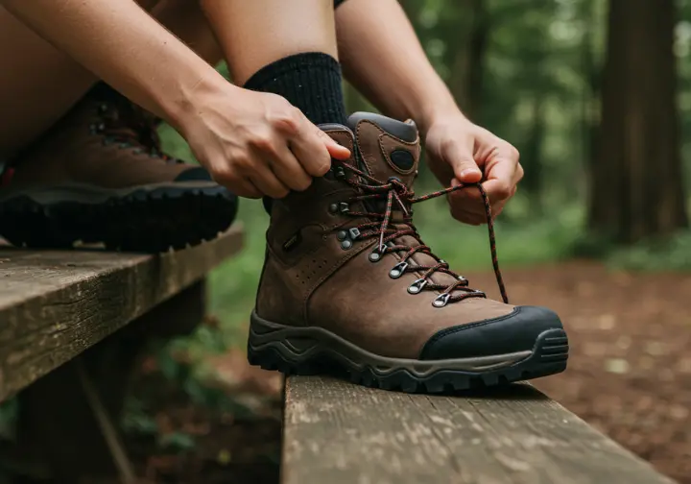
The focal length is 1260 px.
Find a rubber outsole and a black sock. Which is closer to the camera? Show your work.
Rubber outsole: pixel (397, 372), depth ≈ 111.9 cm
Black sock: pixel (305, 84), depth ≈ 123.4 cm
Comparison: 111.9 < 123.4
Closer to the camera: rubber outsole
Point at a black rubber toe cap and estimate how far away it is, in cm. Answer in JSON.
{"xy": [492, 335], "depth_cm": 109.8}
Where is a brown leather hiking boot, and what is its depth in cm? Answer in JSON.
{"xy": [383, 283], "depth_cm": 116.2}
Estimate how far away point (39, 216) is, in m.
1.397
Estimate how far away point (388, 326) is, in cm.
114.3
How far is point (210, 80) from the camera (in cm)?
111.8
